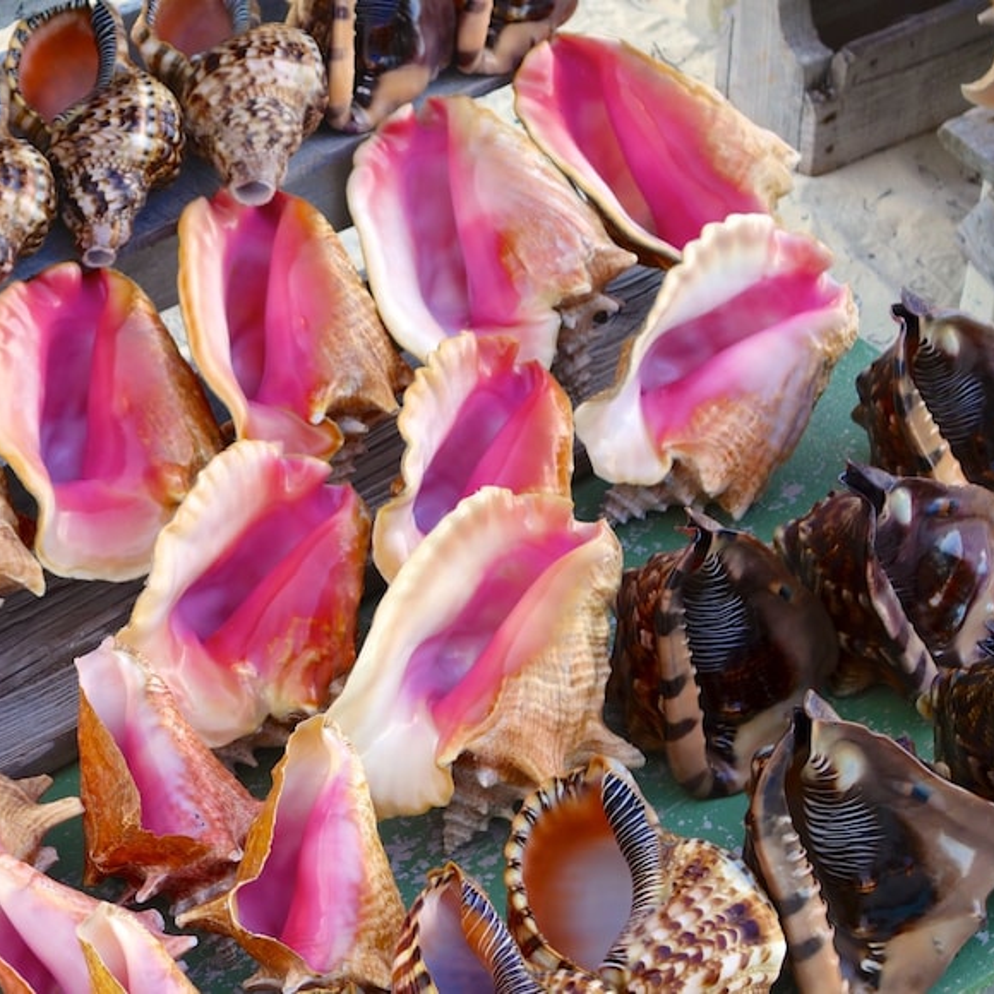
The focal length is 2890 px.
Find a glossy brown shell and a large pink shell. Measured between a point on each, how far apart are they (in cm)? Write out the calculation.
Glossy brown shell: pixel (717, 653), depth ≈ 152.1 cm
Large pink shell: pixel (489, 657), depth ≈ 152.6 cm
Gap in the image plane ≈ 11.9 cm
Depth gap = 152.6 - 152.1 = 0.5 cm
Straight-line distance = √(gap in the image plane² + depth gap²) = √(11.9² + 0.5²) = 11.9 cm
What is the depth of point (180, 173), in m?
1.745
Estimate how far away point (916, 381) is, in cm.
165.5
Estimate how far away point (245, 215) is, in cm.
172.8
